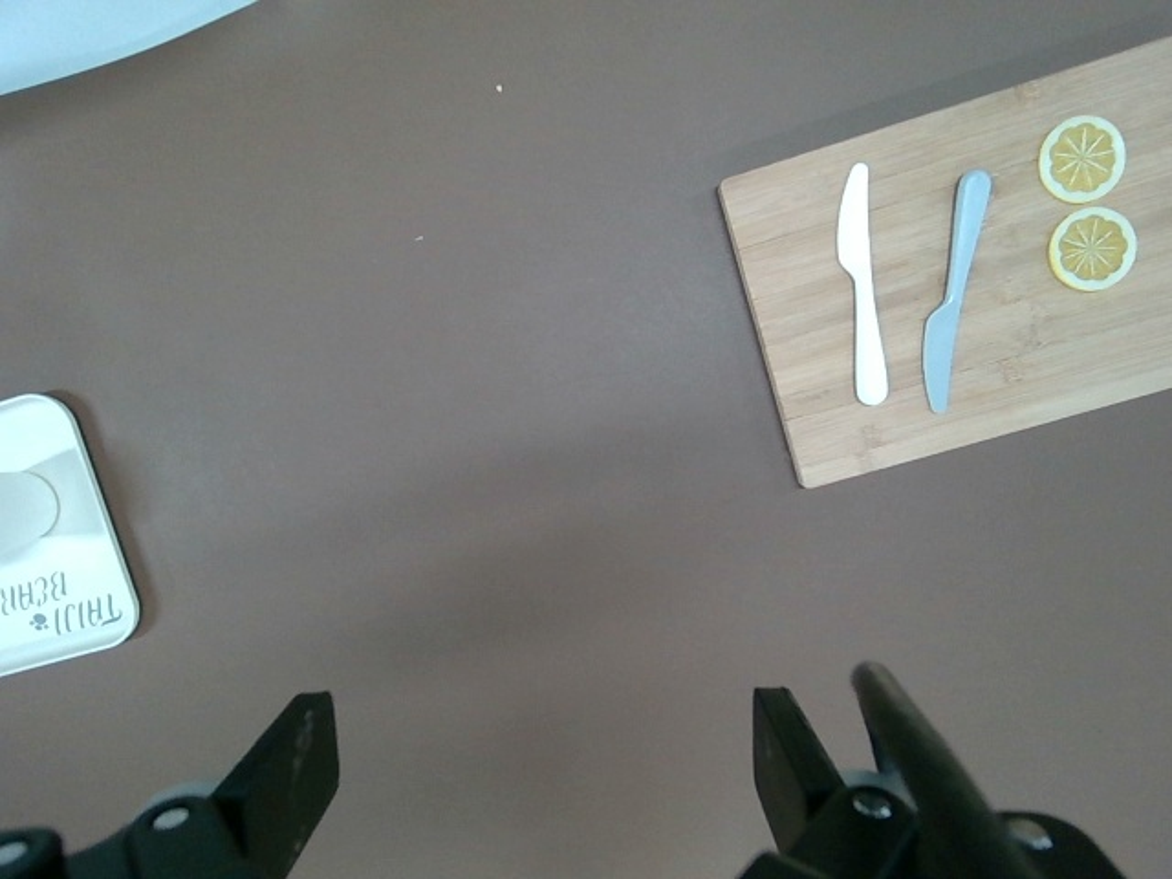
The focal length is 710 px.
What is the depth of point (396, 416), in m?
0.565
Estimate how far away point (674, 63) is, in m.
0.525
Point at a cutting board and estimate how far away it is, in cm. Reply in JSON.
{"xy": [1048, 352], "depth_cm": 51.8}
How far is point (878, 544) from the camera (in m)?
0.550
